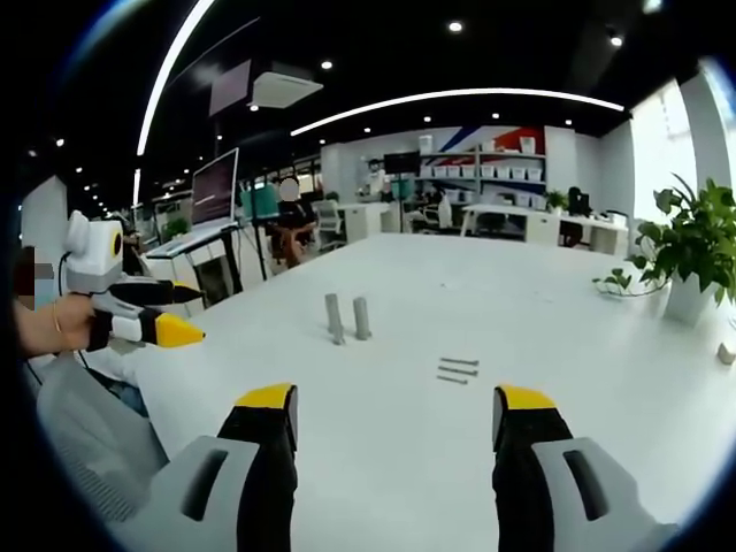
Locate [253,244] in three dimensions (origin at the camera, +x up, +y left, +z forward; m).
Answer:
(0.343, 1.212, 2.034)

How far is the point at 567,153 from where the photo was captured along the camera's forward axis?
11.790ft

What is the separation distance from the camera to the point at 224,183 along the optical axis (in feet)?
2.01

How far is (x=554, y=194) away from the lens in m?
2.57

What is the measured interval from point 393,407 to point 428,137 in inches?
238.62

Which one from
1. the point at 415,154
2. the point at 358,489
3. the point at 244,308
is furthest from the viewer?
the point at 415,154

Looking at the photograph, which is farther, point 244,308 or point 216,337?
point 244,308

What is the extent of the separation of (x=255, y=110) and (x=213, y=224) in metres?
4.07

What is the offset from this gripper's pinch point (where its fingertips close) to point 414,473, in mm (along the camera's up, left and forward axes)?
(-105, -23, 37)

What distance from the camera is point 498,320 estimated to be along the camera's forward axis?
1.284 feet

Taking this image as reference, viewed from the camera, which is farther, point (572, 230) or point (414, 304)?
point (572, 230)

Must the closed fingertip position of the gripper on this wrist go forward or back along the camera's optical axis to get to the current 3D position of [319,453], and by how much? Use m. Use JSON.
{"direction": "forward", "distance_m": 0.058}

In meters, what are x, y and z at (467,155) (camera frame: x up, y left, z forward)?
(2.841, -1.905, 4.784)

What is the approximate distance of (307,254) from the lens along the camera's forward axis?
8.855 feet

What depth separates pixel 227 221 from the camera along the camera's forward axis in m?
0.62

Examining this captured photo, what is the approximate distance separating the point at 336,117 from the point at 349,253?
467.9 centimetres

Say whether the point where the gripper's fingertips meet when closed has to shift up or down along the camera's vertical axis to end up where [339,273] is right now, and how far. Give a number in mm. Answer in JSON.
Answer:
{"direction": "up", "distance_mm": 84}

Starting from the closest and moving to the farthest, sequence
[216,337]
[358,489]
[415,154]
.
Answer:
[358,489], [216,337], [415,154]

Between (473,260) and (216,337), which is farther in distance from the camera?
(473,260)

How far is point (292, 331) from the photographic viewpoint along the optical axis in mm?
396

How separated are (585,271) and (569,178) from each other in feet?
16.54

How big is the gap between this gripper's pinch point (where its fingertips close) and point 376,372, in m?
0.18

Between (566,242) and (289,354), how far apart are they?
3.91 m

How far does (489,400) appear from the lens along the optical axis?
0.762 feet

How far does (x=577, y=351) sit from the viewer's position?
0.27 metres

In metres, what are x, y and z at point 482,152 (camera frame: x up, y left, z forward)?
(2.813, -2.162, 4.489)

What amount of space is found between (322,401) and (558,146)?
5983 millimetres
